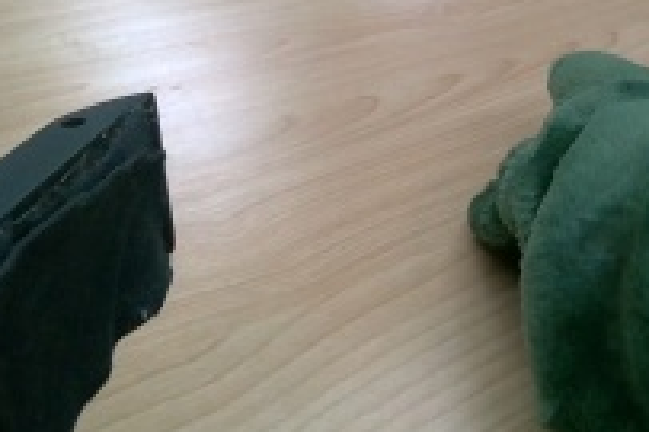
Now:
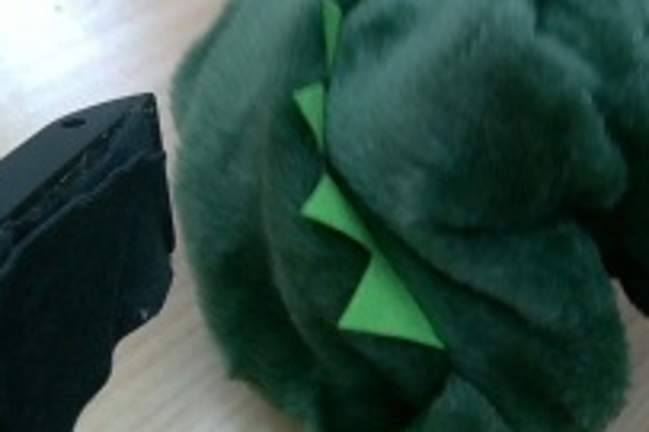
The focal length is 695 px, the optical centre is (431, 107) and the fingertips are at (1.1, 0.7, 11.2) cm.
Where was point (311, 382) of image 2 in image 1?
out of view
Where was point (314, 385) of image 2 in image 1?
out of view
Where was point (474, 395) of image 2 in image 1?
out of view
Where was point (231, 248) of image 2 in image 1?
[578, 310]
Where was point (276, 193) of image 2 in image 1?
[639, 269]
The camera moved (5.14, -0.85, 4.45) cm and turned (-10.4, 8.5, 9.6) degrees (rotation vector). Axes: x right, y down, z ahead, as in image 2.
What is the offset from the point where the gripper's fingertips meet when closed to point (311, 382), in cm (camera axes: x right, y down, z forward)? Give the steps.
Same point in image 1: out of view, so can't triangulate
Depth ≈ 14.5 cm
Right of the camera = (x - centre x) × depth / focal length = (311 - 431) × 14.5 / 695 = -2.5 cm
Down from the camera = (y - centre y) × depth / focal length = (382 - 107) × 14.5 / 695 = 5.7 cm
From the fingertips = (right, down, depth) - fingertips = (-2.5, 5.7, 14.5) - (1.1, 0.7, 11.2) = (-3.6, 5.0, 3.3) cm
Between the fingers? no
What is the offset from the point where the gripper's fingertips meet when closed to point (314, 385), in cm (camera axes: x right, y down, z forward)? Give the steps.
Same point in image 1: out of view, so can't triangulate
Depth ≈ 14.4 cm
Right of the camera = (x - centre x) × depth / focal length = (314 - 431) × 14.4 / 695 = -2.4 cm
Down from the camera = (y - centre y) × depth / focal length = (385 - 107) × 14.4 / 695 = 5.8 cm
From the fingertips = (right, down, depth) - fingertips = (-2.4, 5.8, 14.4) - (1.1, 0.7, 11.2) = (-3.5, 5.1, 3.2) cm
Between the fingers? no
